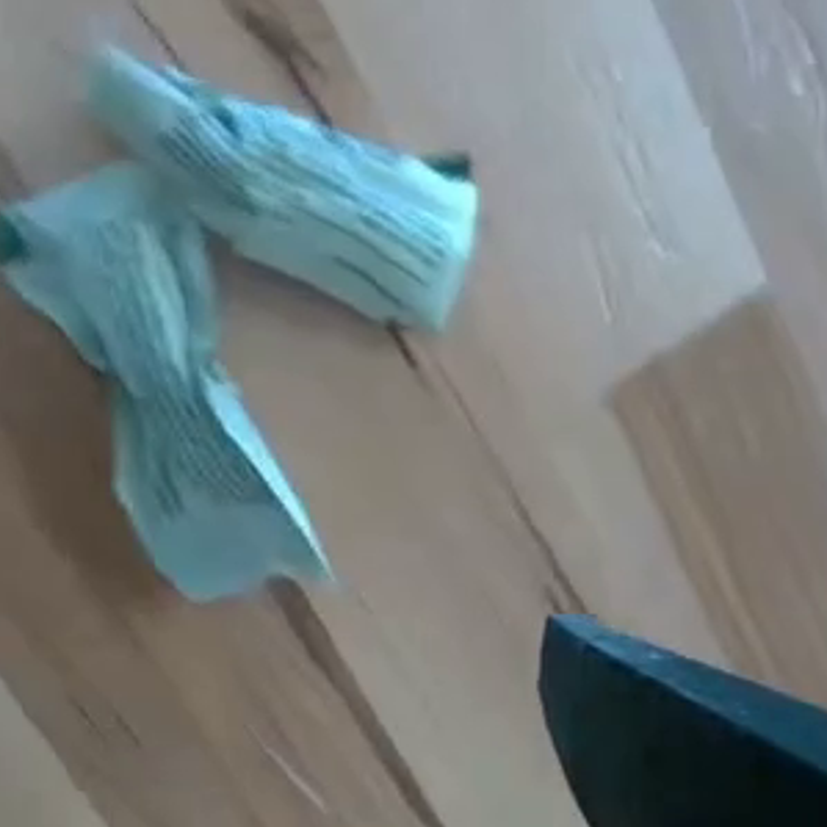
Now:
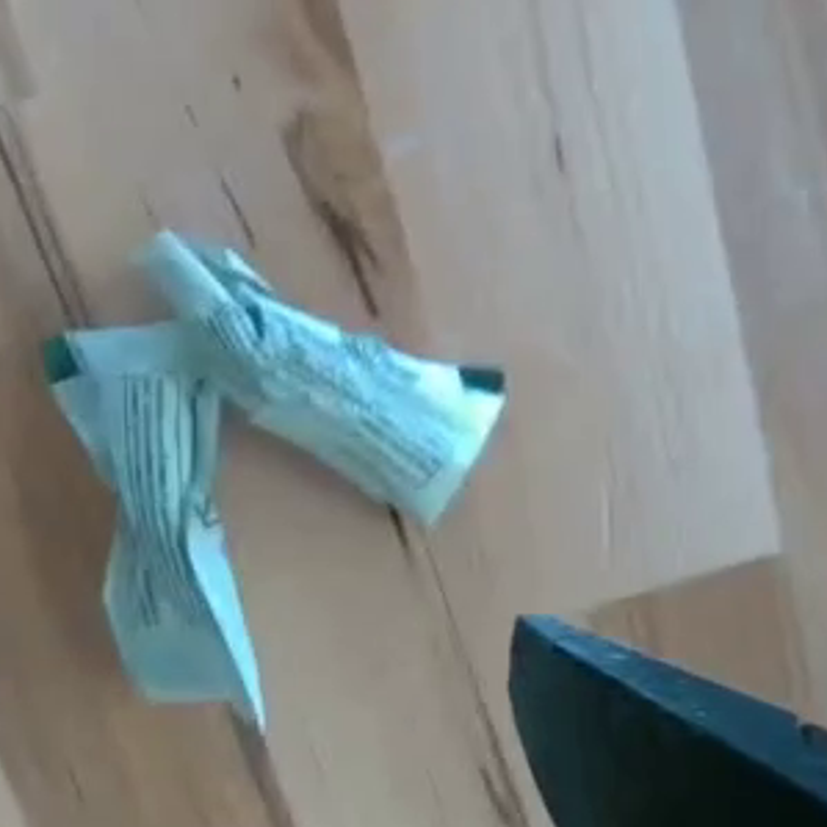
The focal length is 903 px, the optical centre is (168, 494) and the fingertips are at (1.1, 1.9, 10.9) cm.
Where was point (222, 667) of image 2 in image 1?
[269, 536]
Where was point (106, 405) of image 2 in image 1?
[74, 266]
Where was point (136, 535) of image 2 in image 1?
[141, 407]
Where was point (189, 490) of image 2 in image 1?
[191, 340]
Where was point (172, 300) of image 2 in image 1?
[122, 131]
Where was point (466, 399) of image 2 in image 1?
[446, 187]
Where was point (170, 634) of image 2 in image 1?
[199, 520]
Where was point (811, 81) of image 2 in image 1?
out of view
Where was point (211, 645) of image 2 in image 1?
[252, 520]
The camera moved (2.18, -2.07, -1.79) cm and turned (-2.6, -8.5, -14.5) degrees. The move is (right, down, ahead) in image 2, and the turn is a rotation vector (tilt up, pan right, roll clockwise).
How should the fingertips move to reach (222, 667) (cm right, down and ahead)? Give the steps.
In image 1: (269, 536)
Lens distortion: small
With the camera's turn undone = (269, 536) rotated by (2.6, 8.5, 14.5) degrees = (397, 538)
Shift in x = 397 - 222 = 175 px
Pixels from centre = 397 - 168 = 229 px
Depth = (focal length · move right - pixels from centre · move ahead) / shift = (903 · 2.18 - 229 · (-1.79)) / 175 = (1968.54 - (-409.91)) / 175 = 2378.45 / 175 = 13.6 cm
Right of the camera = (x - centre x) · depth / focal length = (222 - 168) · 13.6 / 903 = 0.8 cm
Down from the camera = (y - centre y) · depth / focal length = (667 - 494) · 13.6 / 903 = 2.6 cm
From the fingertips = (right, down, depth) - fingertips = (0.8, 2.6, 13.6) - (1.1, 1.9, 10.9) = (-0.3, 0.7, 2.7) cm
Is that point where the fingertips would close? no
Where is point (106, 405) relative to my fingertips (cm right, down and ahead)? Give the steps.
In image 1: (74, 266)
Lens distortion: small
With the camera's turn undone = (74, 266) rotated by (2.6, 8.5, 14.5) degrees = (273, 223)
Shift in y = 223 - 405 = -182 px
Pixels from centre = 223 - 494 = -271 px
Depth = (focal length · move down - pixels from centre · move ahead) / shift = (903 · (-2.07) - (-271) · (-1.79)) / (-182) = (-1869.21 - 485.09) / (-182) = -2354.3 / (-182) = 12.9 cm
Right of the camera = (x - centre x) · depth / focal length = (106 - 168) · 12.9 / 903 = -0.9 cm
Down from the camera = (y - centre y) · depth / focal length = (405 - 494) · 12.9 / 903 = -1.3 cm
From the fingertips = (right, down, depth) - fingertips = (-0.9, -1.3, 12.9) - (1.1, 1.9, 10.9) = (-2.0, -3.2, 2.0) cm
Is that point where the fingertips would close? no
